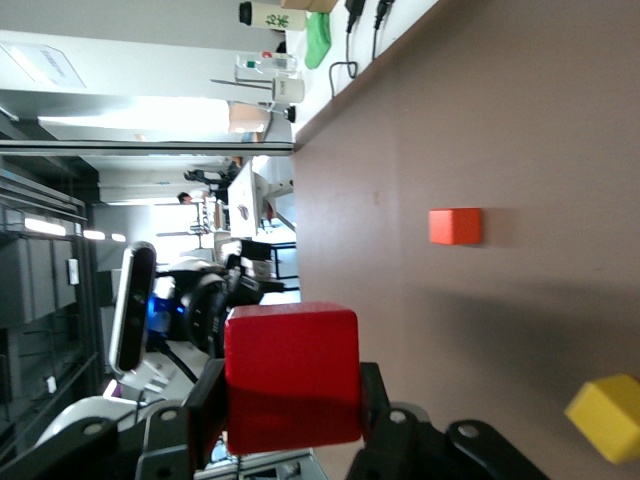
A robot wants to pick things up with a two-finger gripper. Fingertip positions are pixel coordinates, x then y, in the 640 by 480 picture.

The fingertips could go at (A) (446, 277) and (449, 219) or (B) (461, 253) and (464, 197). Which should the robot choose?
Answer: B

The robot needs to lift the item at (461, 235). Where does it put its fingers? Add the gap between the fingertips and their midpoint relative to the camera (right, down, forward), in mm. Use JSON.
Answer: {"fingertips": [[455, 254], [460, 194]], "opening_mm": 88, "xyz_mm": [194, -24, 554]}

